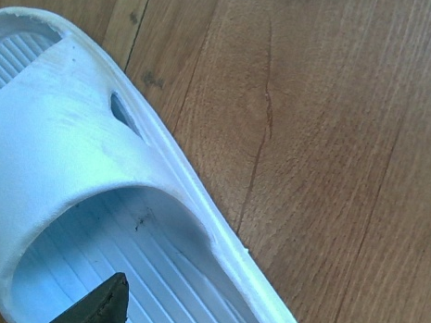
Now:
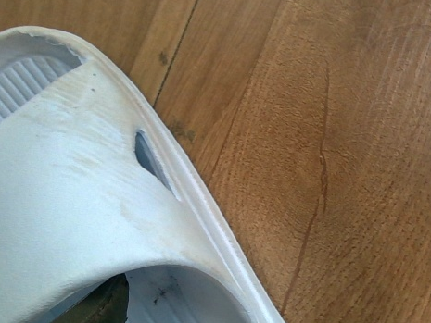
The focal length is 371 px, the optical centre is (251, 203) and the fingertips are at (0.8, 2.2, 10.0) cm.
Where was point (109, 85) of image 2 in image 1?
[86, 56]
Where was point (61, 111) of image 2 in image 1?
[50, 78]
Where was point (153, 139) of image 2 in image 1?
[125, 98]
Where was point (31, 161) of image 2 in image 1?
[30, 117]
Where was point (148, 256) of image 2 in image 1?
[124, 179]
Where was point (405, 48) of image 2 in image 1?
[332, 1]
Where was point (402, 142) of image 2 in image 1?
[331, 79]
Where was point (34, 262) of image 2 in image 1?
[41, 187]
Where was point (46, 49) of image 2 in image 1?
[31, 26]
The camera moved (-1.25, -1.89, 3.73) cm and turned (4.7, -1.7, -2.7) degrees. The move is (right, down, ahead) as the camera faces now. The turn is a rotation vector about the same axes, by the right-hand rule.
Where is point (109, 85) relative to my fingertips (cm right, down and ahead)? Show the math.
Match in image 1: (86, 56)
Lens distortion: too large to triangulate
Depth by eye: about 12.8 cm
Right of the camera = (x - centre x) * depth / focal length = (109 - 251) * 12.8 / 371 = -4.9 cm
Down from the camera = (y - centre y) * depth / focal length = (85 - 203) * 12.8 / 371 = -4.1 cm
Offset = (right, down, depth) - fingertips = (-4.9, -4.1, 12.8) - (0.8, 2.2, 10.0) = (-5.7, -6.3, 2.8) cm
Between the fingers? no
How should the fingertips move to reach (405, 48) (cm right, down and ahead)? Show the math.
Match in image 1: (332, 1)
Lens distortion: small
With the camera's turn undone = (332, 1) rotated by (-4.7, 1.7, 2.7) degrees = (349, 42)
Shift in x = 349 - 405 = -56 px
Pixels from centre = 349 - 251 = 98 px
Depth = (focal length * move right - pixels from centre * move ahead) / shift = (371 * (-1.25) - 98 * 3.73) / (-56) = (-463.75 - 365.54) / (-56) = -829.29 / (-56) = 14.8 cm
Right of the camera = (x - centre x) * depth / focal length = (405 - 251) * 14.8 / 371 = 6.1 cm
Down from the camera = (y - centre y) * depth / focal length = (48 - 203) * 14.8 / 371 = -6.2 cm
Offset = (right, down, depth) - fingertips = (6.1, -6.2, 14.8) - (0.8, 2.2, 10.0) = (5.3, -8.4, 4.8) cm
Between the fingers? no
